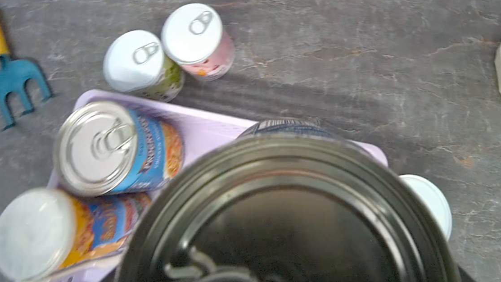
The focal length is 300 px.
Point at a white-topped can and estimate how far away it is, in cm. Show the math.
Position in the image: (197, 43)
Opposite edges: (169, 57), (224, 30)
Apparent span = sqrt((224 - 169)^2 + (57 - 30)^2) = 61 px
Real span: about 7.2 cm
Depth = focal length * real span / apparent span = 300 * 7.2 / 61 = 35.4 cm
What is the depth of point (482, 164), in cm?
36.0
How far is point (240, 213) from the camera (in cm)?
7.9
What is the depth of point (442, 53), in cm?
39.7
